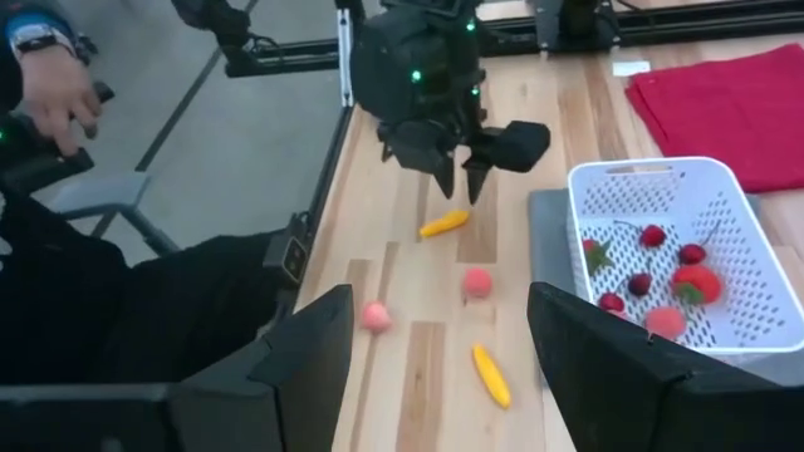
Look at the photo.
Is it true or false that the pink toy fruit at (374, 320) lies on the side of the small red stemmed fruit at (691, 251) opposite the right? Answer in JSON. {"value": "true"}
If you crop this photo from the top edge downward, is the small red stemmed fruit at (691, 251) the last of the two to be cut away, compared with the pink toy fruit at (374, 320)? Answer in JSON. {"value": "no"}
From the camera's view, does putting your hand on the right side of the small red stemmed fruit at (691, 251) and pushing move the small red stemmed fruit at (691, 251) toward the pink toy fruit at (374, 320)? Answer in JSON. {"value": "yes"}
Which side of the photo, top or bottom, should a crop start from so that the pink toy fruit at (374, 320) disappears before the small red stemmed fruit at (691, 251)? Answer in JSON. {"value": "bottom"}
